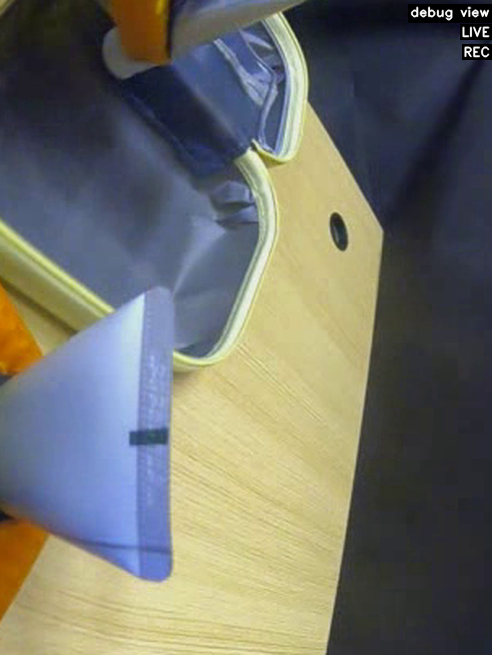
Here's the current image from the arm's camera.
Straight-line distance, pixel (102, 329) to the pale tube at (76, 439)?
1.9 cm.
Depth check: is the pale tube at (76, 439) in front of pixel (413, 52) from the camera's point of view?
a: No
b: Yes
b
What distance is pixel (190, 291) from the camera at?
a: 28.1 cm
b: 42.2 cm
b
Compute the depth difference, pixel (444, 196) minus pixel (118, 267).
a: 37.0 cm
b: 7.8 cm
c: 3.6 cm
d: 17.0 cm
a
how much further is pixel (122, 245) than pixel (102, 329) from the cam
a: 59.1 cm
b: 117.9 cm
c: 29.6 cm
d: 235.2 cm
c
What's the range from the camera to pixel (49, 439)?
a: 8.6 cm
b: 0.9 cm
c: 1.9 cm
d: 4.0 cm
a
